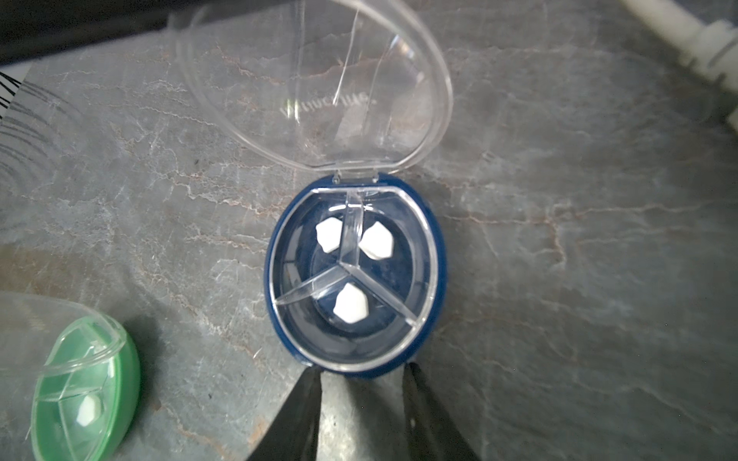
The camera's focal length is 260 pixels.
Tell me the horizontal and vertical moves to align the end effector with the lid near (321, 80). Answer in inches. left: 0.9 / up: 3.6
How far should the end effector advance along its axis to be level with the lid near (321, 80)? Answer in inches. 3.9
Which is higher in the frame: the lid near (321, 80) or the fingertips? the lid near (321, 80)
